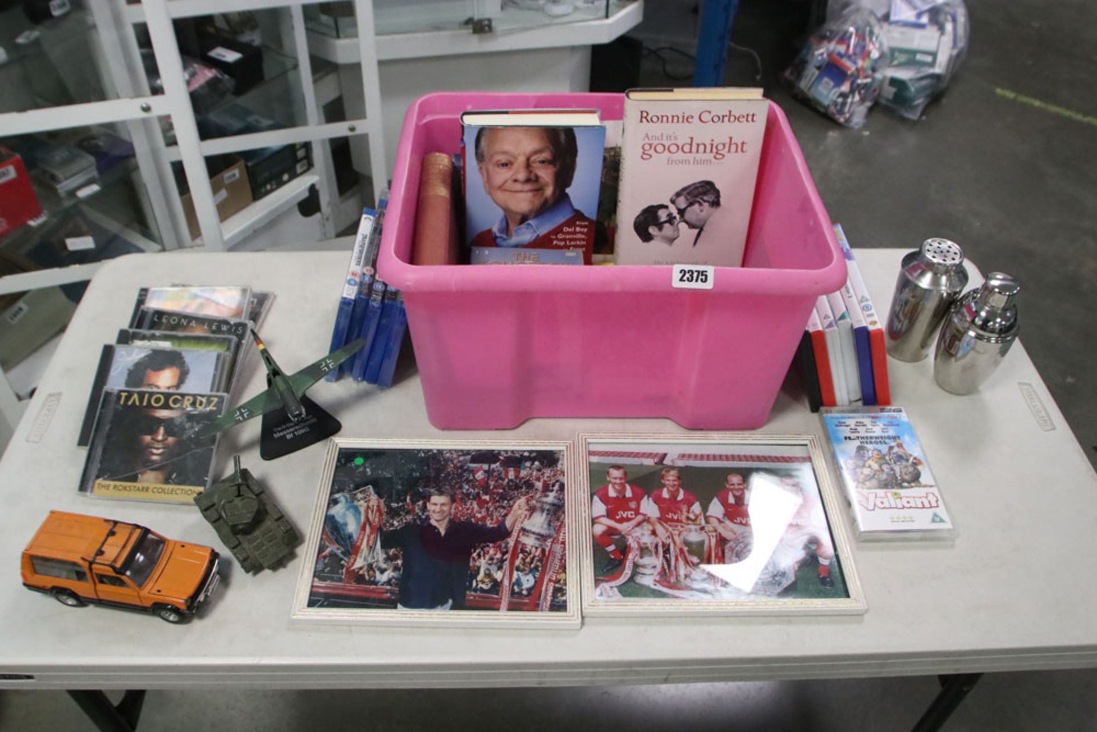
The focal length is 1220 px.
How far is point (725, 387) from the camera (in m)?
1.19
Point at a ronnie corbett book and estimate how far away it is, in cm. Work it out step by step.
Position in the image: (688, 175)
Endpoints: (666, 262), (710, 89)
Size in the image = √((710 − 666)² + (262 − 89)²) = 179 px
Actual size ≈ 17.8 cm
Distance = focal length × actual size / size in the image = 1220 × 17.8 / 179 = 121.3 cm
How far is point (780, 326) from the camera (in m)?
1.13
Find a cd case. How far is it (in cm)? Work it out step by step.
Position in the image: (153, 374)
Endpoints: (91, 387), (231, 358)
Size in the image = √((231 − 91)² + (387 − 358)²) = 143 px
Actual size ≈ 14.3 cm
Distance = focal length × actual size / size in the image = 1220 × 14.3 / 143 = 122.0 cm
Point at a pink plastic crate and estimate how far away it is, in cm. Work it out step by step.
Position in the image: (609, 306)
Endpoints: (382, 276), (839, 287)
Size in the image = √((839 − 382)² + (287 − 276)²) = 457 px
Actual size ≈ 43.2 cm
Distance = focal length × actual size / size in the image = 1220 × 43.2 / 457 = 115.3 cm
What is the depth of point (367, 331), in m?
1.25
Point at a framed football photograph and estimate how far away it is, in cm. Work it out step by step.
Position in the image: (442, 535)
Endpoints: (306, 543), (576, 530)
Size in the image = √((576 − 306)² + (543 − 530)²) = 270 px
Actual size ≈ 24.9 cm
Distance = focal length × actual size / size in the image = 1220 × 24.9 / 270 = 112.5 cm
